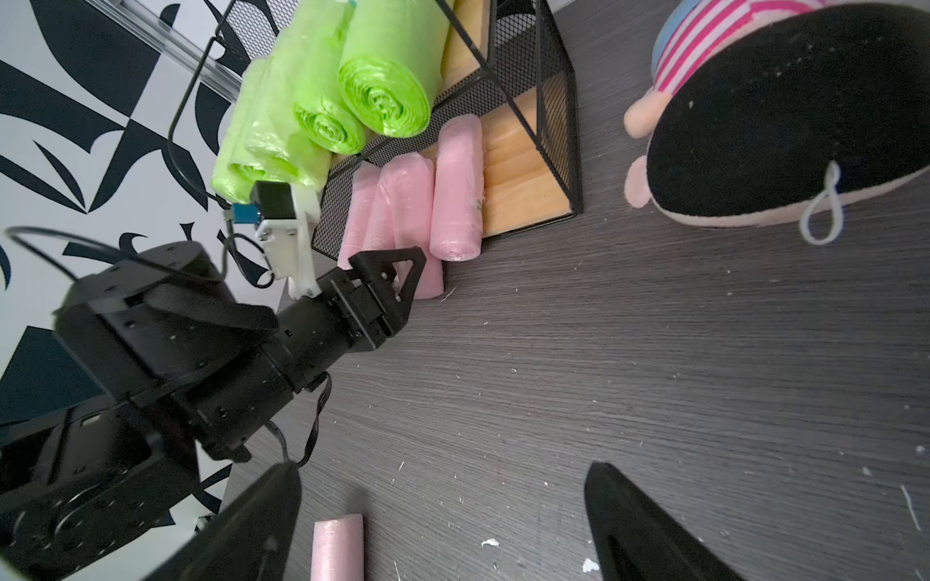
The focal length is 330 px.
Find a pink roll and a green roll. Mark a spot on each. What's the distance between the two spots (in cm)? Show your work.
Pink roll: at (457, 219), depth ≈ 30.6 cm
Green roll: at (395, 41), depth ≈ 15.6 cm
Offset across the image ≈ 5.8 cm
Depth offset = 30.6 − 15.6 = 15.0 cm
Straight-line distance = √(offset across the image² + depth offset²) = √(5.8² + 15.0²) = 16.1 cm
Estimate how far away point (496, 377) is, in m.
0.296
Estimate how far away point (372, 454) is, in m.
0.368
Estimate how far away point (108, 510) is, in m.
0.174
